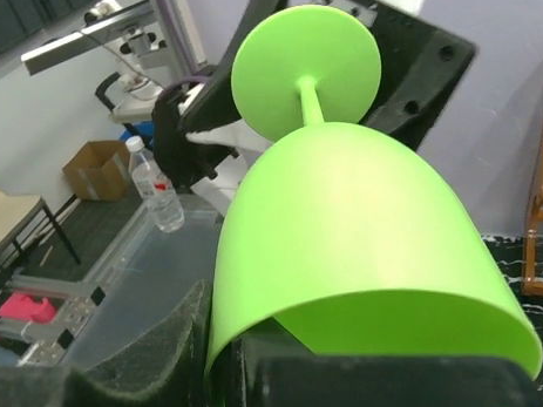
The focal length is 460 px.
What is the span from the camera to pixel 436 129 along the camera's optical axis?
77.4 cm

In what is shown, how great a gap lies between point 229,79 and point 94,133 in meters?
2.886

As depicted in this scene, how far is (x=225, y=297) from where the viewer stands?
11.1 cm

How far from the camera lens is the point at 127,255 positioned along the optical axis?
1.003m

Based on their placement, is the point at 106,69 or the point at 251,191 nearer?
the point at 251,191

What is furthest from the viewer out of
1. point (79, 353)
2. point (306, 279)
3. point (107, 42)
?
point (107, 42)

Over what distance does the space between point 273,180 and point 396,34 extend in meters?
0.182

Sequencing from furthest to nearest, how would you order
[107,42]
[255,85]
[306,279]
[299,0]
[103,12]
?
[103,12] > [107,42] > [299,0] > [255,85] > [306,279]

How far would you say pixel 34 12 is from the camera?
2.417m

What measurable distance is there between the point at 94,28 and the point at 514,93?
76.4cm

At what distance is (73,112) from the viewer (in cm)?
274.7

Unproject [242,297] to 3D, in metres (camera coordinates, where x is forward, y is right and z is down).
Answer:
(0.104, -0.007, 0.021)

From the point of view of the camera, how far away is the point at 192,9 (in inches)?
31.91

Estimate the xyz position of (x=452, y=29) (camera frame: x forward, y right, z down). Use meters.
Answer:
(0.677, 0.253, -0.243)

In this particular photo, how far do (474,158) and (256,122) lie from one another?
635mm

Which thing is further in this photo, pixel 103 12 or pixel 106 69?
pixel 106 69

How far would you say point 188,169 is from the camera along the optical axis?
50.0 centimetres

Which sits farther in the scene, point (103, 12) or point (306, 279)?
point (103, 12)

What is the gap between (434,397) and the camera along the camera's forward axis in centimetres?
3.2

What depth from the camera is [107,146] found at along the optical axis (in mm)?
2759

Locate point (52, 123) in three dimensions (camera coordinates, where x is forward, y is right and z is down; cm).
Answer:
(260.9, -126.0, -45.7)

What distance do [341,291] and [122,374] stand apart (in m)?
0.043

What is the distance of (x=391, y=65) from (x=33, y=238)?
8.466ft
